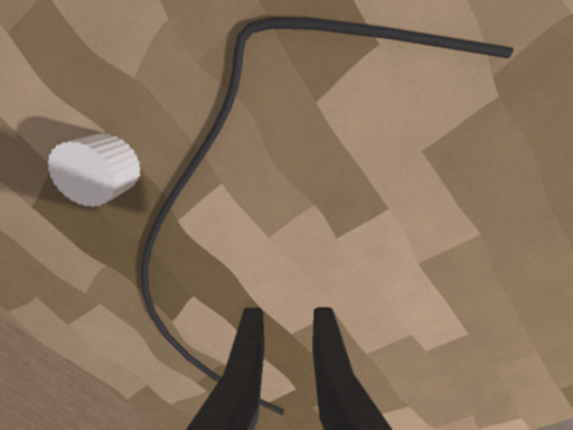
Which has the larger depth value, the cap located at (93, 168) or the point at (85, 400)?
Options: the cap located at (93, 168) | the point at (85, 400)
the point at (85, 400)

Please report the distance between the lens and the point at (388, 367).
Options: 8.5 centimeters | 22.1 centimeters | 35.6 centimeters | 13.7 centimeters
22.1 centimeters

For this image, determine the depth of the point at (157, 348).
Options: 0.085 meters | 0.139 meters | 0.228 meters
0.228 meters

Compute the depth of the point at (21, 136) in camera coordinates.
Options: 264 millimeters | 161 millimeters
161 millimeters

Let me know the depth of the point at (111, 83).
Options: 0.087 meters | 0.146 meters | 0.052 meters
0.146 meters

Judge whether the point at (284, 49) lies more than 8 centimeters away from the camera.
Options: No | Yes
Yes

